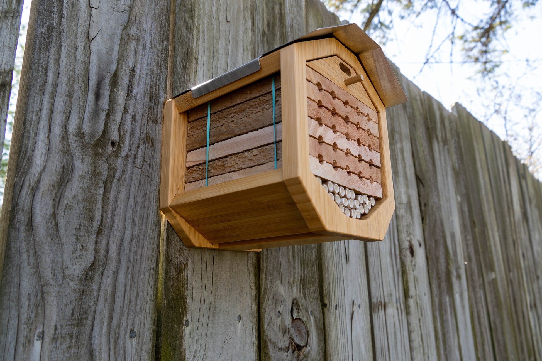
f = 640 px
Question: is the bamboo frame thinner than 20cm across
Answer yes or no.
Answer: yes

